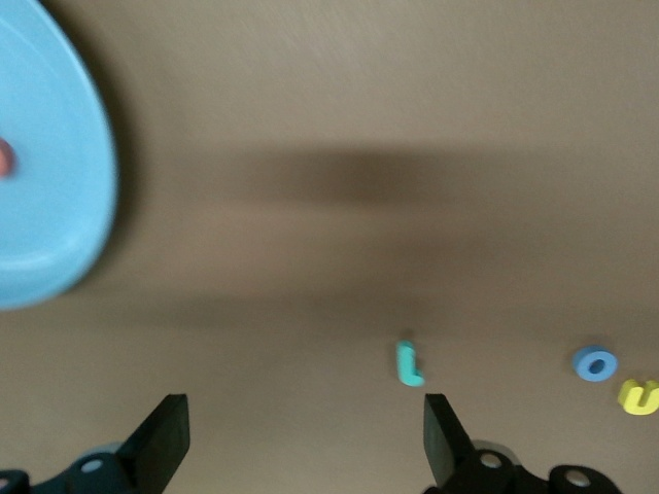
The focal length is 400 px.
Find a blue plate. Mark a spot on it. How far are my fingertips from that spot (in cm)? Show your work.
Where the fingertips would meet: pixel (307, 402), depth: about 16.4 cm
Blue plate: pixel (58, 195), depth: about 22.7 cm
Forward = object depth - fingertip depth = 22.7 - 16.4 = 6.3 cm
Right of the fingertips: about -14.7 cm
Down from the fingertips: about -9.5 cm
Distance = sqrt(forward^2 + right^2 + down^2) = sqrt(6.3^2 + (-14.7)^2 + (-9.5)^2) = 18.6 cm
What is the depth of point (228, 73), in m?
0.208
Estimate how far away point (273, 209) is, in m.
0.234
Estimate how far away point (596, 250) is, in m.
0.236
